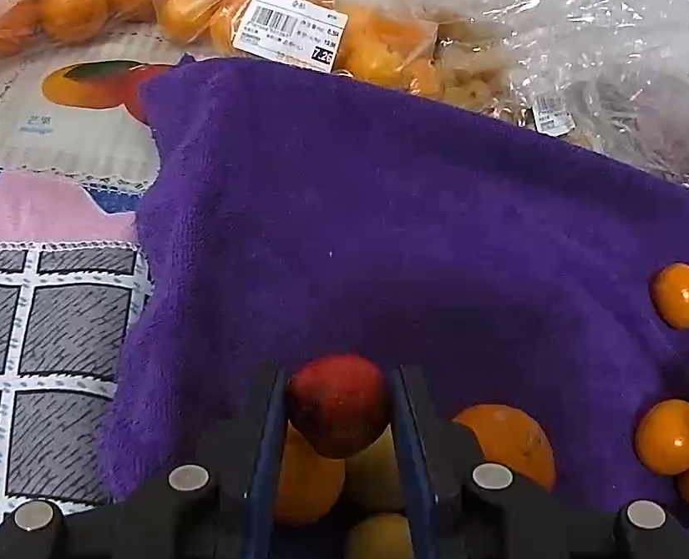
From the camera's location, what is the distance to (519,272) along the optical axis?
0.23 m

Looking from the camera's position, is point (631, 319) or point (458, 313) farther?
point (631, 319)

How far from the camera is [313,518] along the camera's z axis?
131 mm

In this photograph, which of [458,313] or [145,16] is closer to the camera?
[458,313]

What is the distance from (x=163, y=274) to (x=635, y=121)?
0.28 m

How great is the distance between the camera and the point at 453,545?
0.07m

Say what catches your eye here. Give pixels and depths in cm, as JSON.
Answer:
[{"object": "purple towel", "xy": [429, 239], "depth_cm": 22.1}, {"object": "small red fruit", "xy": [336, 405], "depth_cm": 11.1}]

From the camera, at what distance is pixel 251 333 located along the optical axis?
0.16 m

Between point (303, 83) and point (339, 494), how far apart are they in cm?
16.1

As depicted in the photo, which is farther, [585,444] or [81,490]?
[585,444]

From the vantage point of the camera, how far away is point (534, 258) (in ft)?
0.78

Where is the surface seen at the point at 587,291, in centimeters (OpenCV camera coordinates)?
(12.1, 0.7, 23.7)

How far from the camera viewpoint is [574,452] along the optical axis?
18.5 centimetres

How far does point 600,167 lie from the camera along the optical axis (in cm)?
25.6

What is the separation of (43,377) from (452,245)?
17.1cm

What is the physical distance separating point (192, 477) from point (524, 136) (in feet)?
0.74

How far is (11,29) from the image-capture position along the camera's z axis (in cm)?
20.0

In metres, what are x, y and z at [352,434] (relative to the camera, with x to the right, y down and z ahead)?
(0.002, 0.035, 0.112)
